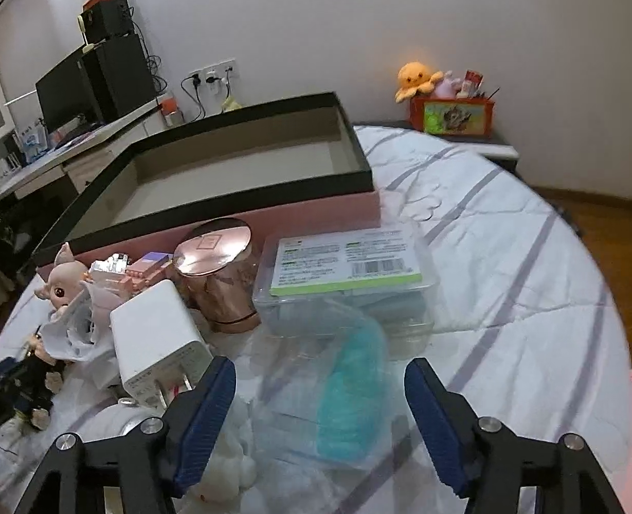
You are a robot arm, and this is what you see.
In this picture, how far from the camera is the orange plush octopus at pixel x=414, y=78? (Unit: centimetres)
Somewhere near 103.2 cm.
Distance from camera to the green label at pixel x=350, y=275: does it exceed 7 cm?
Yes.
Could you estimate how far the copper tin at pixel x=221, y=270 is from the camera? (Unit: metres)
About 0.149 m.
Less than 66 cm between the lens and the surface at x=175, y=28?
No.
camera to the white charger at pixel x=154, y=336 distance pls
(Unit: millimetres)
Approximately 115 mm.
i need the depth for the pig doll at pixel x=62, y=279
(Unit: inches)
Its depth is about 6.6 in.
